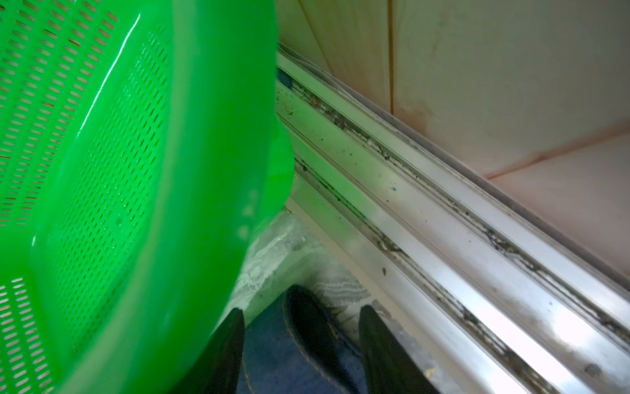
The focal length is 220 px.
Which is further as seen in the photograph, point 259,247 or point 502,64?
point 259,247

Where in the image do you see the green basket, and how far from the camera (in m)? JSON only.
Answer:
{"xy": [136, 170], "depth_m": 0.184}

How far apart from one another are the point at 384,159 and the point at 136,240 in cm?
20.1

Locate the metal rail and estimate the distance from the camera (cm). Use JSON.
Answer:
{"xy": [562, 334], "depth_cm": 9.7}

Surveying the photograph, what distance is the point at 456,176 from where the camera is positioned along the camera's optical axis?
0.124 meters

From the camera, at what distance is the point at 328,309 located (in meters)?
0.118

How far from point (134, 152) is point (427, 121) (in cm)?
21.9

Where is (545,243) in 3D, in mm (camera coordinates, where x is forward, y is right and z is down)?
(108, 119, 23)

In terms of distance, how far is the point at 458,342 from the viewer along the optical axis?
10.1 centimetres

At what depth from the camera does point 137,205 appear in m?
0.182

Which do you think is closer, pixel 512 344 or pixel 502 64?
pixel 502 64

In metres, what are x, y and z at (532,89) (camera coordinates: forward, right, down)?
(0.063, 0.065, -0.028)

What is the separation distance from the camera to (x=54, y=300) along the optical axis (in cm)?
23.0

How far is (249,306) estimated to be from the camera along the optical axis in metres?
0.139

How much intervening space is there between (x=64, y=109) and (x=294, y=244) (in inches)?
9.81

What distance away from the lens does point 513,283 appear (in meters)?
0.106

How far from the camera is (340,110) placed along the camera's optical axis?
0.485 feet

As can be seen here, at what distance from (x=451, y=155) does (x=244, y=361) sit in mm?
163

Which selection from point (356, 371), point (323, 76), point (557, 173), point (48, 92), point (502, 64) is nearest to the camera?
point (502, 64)
